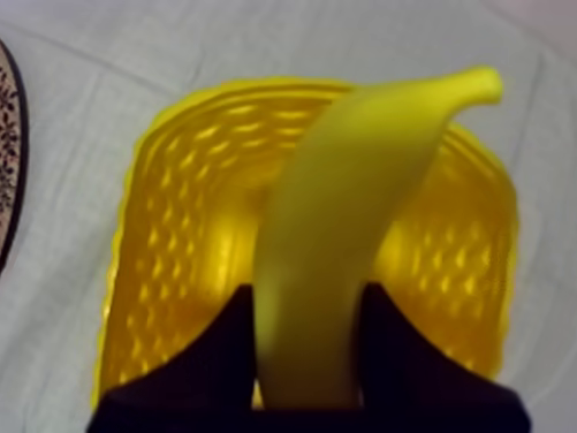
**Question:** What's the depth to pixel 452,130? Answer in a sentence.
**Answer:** The camera is 19.4 cm from pixel 452,130.

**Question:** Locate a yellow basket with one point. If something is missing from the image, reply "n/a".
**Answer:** 150,243

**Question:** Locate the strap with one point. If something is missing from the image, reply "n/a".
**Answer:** n/a

